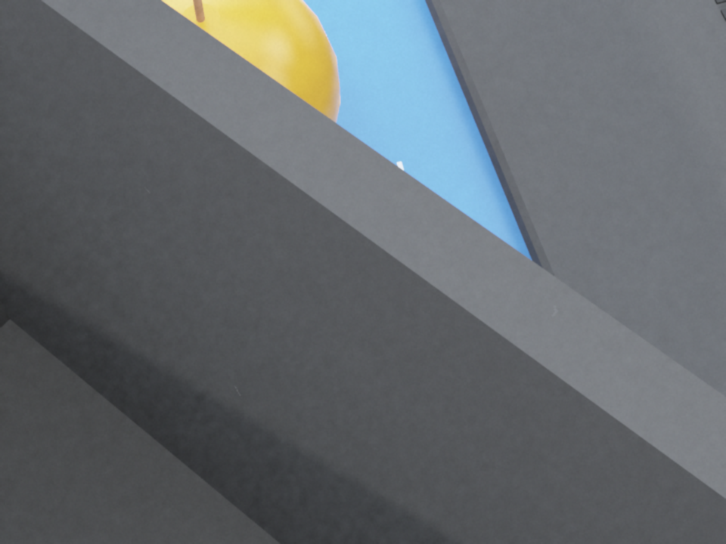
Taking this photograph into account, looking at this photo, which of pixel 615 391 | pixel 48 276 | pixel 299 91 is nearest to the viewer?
pixel 615 391

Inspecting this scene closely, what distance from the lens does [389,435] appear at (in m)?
0.278

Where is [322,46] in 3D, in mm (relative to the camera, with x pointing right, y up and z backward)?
(-12, 66, -438)

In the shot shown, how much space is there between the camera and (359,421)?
284 mm

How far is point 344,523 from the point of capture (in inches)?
13.82

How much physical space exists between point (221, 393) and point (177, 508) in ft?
0.309

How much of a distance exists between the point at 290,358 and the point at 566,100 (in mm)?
220

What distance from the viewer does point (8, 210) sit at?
1.160 feet

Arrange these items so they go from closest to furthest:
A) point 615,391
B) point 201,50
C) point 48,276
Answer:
point 615,391
point 201,50
point 48,276

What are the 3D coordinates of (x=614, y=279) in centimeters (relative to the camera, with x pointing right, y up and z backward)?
(7.6, -0.2, -44.7)

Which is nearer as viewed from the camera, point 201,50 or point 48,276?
point 201,50

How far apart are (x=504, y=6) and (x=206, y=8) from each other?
0.386 ft

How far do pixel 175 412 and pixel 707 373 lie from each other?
155 mm

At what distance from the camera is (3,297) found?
0.435 m

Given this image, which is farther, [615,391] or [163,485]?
[163,485]

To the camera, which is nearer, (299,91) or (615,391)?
(615,391)

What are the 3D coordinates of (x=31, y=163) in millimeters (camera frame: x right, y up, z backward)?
(-69, 23, -310)

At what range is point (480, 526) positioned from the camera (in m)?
0.280

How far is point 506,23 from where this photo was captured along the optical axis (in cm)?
49.2

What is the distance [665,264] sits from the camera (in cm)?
44.9

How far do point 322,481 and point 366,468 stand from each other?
35 mm

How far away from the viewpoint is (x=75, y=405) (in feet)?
1.442

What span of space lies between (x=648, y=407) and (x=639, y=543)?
0.036 meters
